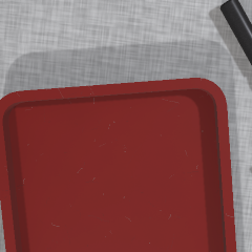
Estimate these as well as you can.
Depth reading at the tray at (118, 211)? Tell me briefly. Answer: The camera is separated from the tray at (118, 211) by 26.4 centimeters.
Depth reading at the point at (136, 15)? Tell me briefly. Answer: The camera is separated from the point at (136, 15) by 26.2 centimeters.
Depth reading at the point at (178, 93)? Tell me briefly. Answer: The camera is separated from the point at (178, 93) by 25.9 centimeters.
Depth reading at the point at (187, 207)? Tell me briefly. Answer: The camera is separated from the point at (187, 207) by 26.2 centimeters.
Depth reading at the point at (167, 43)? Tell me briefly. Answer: The camera is separated from the point at (167, 43) by 26.2 centimeters.
